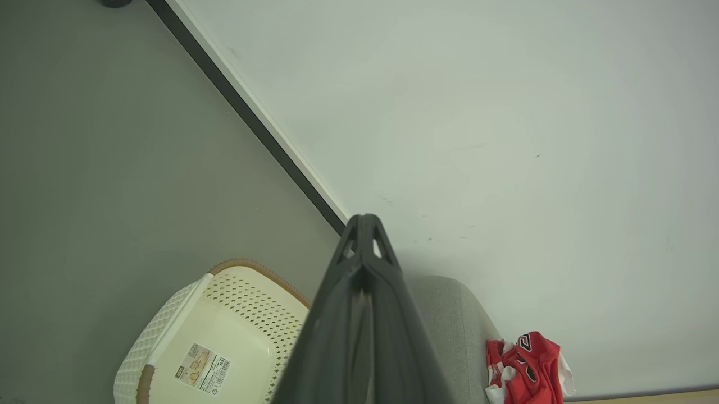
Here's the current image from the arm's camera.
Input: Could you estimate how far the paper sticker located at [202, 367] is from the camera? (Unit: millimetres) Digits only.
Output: 445
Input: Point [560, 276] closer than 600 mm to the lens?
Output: No.
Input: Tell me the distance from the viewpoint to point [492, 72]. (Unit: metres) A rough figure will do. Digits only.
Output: 0.53
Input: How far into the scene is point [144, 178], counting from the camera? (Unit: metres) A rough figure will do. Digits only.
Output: 0.45
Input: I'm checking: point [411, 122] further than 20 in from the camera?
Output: Yes.
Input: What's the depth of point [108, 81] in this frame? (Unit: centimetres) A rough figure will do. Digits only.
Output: 44
